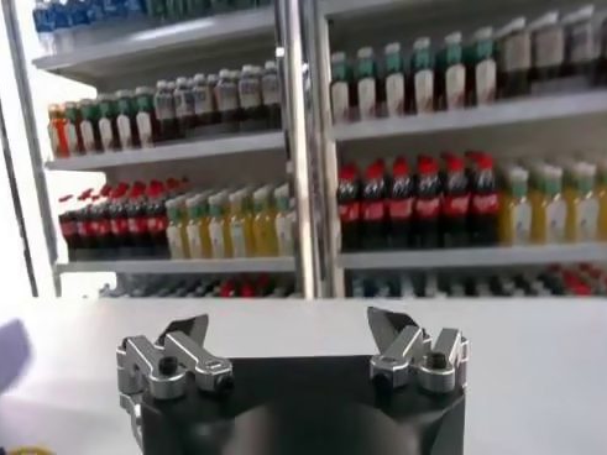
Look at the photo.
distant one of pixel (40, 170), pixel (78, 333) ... pixel (40, 170)
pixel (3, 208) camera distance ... 2.214 m
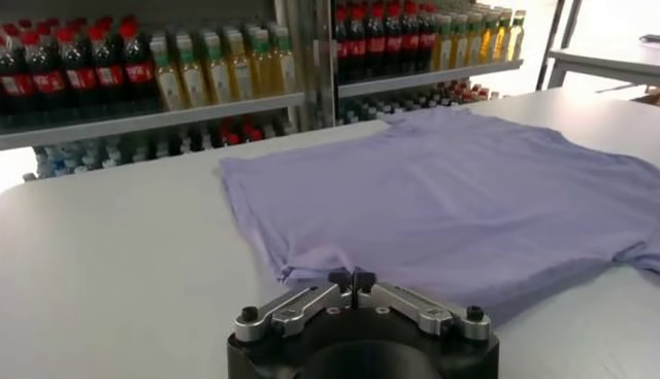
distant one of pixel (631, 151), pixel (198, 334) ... pixel (631, 151)
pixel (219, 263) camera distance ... 0.348 m
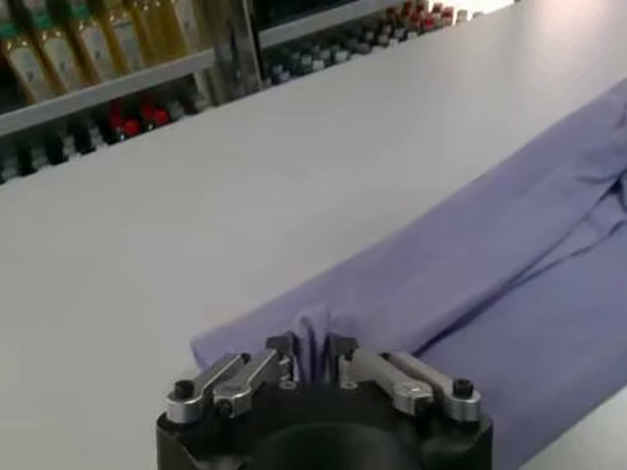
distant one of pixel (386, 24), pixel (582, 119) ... pixel (386, 24)
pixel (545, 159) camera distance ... 0.369 m
